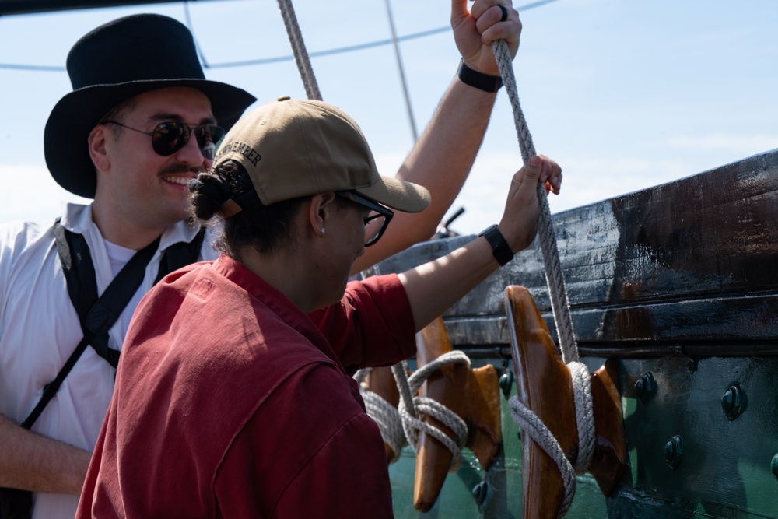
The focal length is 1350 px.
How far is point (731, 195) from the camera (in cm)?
169.9
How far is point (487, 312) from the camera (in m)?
2.28
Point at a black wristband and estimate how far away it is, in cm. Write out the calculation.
Position in the image: (478, 78)
Edge pixels: (457, 71), (499, 86)
Size in pixels = sqrt((499 - 457)^2 + (86 - 71)^2) = 45 px
Actual size: about 6.6 cm
Depth = focal length * actual size / size in pixels = 1350 * 6.6 / 45 = 198.0 cm
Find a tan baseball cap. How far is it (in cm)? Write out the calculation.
Position in the image: (312, 156)
Edge pixels: (231, 129), (429, 193)
Size in pixels = sqrt((429 - 231)^2 + (193 - 129)^2) = 208 px
Actual size: about 22.7 cm
Depth = focal length * actual size / size in pixels = 1350 * 22.7 / 208 = 147.3 cm
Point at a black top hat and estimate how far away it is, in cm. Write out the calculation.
Position in the image: (120, 81)
Edge pixels: (43, 143), (193, 40)
Size in pixels = sqrt((193 - 43)^2 + (143 - 40)^2) = 182 px
Actual size: about 27.5 cm
Depth = focal length * actual size / size in pixels = 1350 * 27.5 / 182 = 204.0 cm
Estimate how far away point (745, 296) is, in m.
1.66
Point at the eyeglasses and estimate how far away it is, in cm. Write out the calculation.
Position in the image: (180, 136)
Edge pixels: (103, 124), (223, 136)
Size in pixels = sqrt((223 - 103)^2 + (136 - 124)^2) = 121 px
Actual size: about 17.8 cm
Depth = focal length * actual size / size in pixels = 1350 * 17.8 / 121 = 198.6 cm
